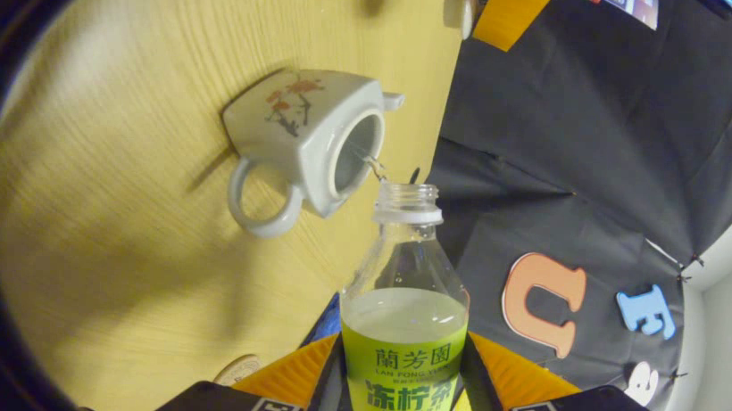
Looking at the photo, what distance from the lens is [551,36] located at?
65.9 centimetres

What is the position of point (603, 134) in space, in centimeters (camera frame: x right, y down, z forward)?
(76.2, -28.0, 66.8)

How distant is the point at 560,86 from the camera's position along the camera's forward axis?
0.652 meters

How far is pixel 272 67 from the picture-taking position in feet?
0.615

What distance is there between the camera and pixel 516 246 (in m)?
0.728

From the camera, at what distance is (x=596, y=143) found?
2.317 feet

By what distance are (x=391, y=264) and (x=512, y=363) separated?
0.240 feet

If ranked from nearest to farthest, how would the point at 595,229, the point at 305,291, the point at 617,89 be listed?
the point at 305,291 → the point at 617,89 → the point at 595,229

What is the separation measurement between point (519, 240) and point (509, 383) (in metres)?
0.776

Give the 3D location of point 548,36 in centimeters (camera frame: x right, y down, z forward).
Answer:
(58.7, -67.6, 66.2)

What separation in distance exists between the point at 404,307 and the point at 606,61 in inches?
44.16

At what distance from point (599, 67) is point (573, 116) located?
25.7cm

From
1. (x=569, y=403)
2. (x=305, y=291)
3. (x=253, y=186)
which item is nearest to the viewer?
(x=569, y=403)

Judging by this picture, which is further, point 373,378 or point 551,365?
point 551,365

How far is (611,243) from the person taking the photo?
0.781 metres

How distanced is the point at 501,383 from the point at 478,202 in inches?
31.95

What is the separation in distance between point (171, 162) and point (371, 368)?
0.552 ft

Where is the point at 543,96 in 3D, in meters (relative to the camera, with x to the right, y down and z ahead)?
(0.534, -0.395, 0.704)

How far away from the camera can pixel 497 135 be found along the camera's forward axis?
87.8 centimetres

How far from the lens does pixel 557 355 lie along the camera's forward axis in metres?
0.538

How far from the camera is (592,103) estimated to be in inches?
24.87

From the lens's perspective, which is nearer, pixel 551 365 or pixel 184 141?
pixel 184 141

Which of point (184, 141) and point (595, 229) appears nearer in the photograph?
point (184, 141)
